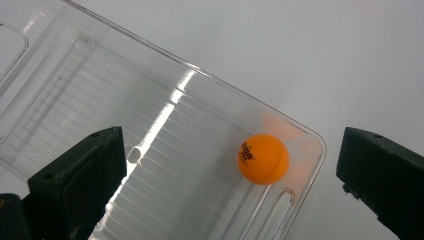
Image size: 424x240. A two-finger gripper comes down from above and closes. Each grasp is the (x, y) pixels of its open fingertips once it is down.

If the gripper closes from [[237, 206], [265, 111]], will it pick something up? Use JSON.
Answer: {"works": true}

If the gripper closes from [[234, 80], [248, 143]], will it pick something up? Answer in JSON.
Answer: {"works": false, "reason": "finger_hits_object"}

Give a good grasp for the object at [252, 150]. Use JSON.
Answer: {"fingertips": [[252, 126], [267, 195]]}

